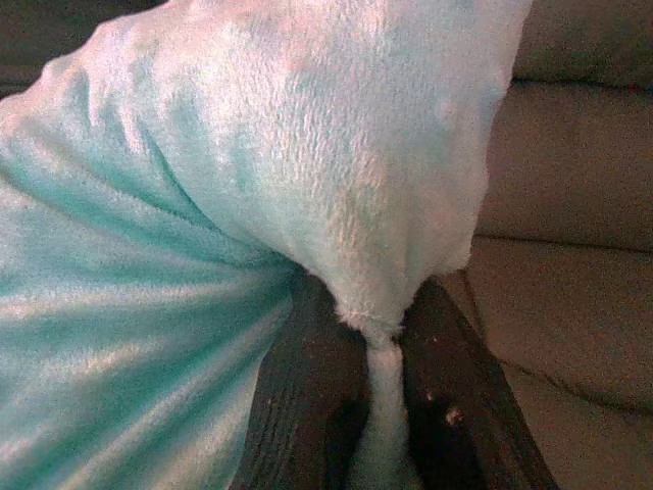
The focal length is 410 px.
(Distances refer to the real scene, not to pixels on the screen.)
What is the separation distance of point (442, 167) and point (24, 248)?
95 millimetres

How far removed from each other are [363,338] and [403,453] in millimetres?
20

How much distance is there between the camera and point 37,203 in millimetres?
100

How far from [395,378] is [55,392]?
7.0 centimetres

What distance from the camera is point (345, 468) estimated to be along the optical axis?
63 millimetres

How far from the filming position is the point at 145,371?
8.9 centimetres

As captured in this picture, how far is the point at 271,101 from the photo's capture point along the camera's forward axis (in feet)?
0.22

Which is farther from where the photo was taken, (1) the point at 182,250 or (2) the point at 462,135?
(1) the point at 182,250

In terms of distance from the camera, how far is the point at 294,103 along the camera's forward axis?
6.6 centimetres

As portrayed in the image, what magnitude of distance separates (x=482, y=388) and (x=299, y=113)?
0.166 feet

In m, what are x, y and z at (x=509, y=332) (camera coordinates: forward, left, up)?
(0.549, -0.243, -0.123)

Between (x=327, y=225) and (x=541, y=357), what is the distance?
54.8 centimetres

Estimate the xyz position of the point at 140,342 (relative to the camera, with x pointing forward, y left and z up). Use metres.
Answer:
(0.090, 0.041, -0.022)

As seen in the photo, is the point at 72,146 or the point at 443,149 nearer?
the point at 443,149

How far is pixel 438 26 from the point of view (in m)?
0.07

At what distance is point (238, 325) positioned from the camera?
0.10 meters

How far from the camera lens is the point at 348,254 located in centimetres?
6.4

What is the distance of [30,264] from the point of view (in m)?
0.10

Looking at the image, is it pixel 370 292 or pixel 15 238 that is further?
pixel 15 238

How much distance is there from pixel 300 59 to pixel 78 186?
0.216 ft

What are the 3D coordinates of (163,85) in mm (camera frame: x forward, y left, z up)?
(86, 34, 32)
